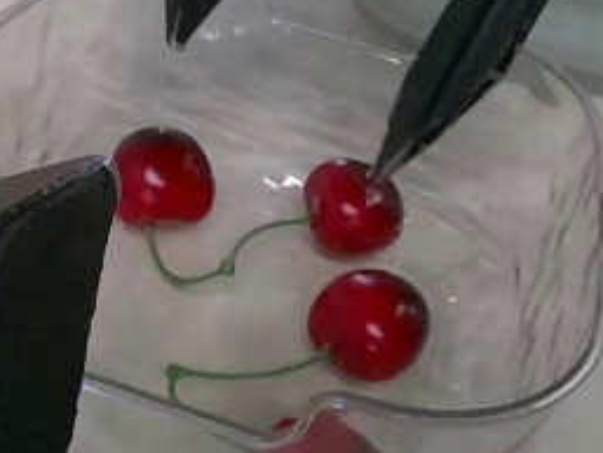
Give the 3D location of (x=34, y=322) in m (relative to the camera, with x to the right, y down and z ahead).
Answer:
(-0.022, 0.008, 0.079)

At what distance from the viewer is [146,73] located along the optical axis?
33.8 centimetres

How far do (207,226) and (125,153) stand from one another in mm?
35

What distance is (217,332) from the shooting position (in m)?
0.269

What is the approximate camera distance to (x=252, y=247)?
11.48 inches

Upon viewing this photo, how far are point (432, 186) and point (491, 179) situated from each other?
0.023 meters

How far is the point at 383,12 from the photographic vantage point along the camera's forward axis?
35.8 cm

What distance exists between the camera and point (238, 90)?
1.120 feet

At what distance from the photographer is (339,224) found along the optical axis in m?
0.282

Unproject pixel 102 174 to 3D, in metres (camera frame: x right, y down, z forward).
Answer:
(-0.020, -0.005, 0.096)

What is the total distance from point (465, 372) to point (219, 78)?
14.3cm

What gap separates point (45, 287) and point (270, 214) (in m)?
0.221

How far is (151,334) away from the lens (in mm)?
265

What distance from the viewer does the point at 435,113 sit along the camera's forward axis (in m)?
0.228

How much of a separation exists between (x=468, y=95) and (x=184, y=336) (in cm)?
10.6

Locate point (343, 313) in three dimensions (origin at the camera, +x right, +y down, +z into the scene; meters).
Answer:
(0.011, 0.023, 0.250)

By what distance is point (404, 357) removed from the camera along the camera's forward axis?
252 mm
